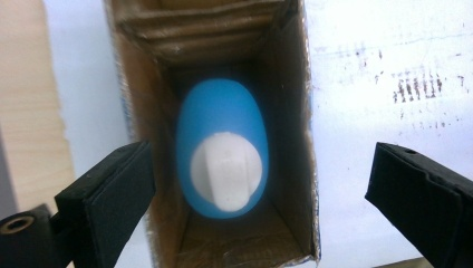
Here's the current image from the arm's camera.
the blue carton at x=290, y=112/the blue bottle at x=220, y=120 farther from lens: blue carton
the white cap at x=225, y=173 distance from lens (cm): 10.8
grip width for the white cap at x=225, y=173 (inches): 1.3
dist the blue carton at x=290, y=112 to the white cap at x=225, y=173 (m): 0.071
